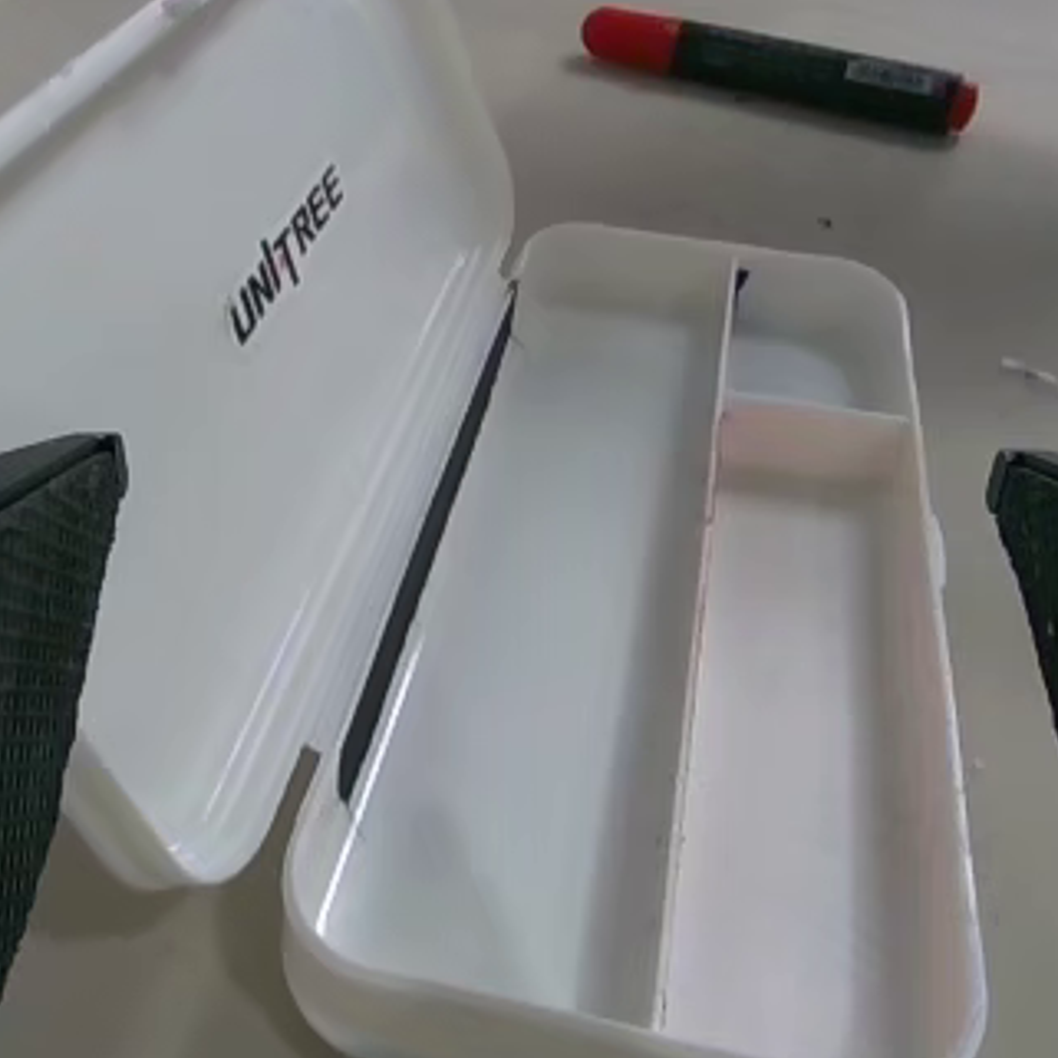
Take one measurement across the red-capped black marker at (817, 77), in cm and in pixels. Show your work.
True span ≈ 13.6 cm
Edge pixels: (583, 27), (973, 111)
Span in the image = sqrt((973 - 583)^2 + (111 - 27)^2) = 399 px
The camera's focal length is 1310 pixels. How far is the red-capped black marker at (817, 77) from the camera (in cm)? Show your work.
Distance from the camera = focal length * true span / span in the image = 1310 * 13.6 / 399 = 44.7 cm
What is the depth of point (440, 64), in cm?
30.6
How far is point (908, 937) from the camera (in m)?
0.195
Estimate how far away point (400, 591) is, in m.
0.237
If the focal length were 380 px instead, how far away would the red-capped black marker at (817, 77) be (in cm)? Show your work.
Distance from the camera = focal length * true span / span in the image = 380 * 13.6 / 399 = 13.0 cm
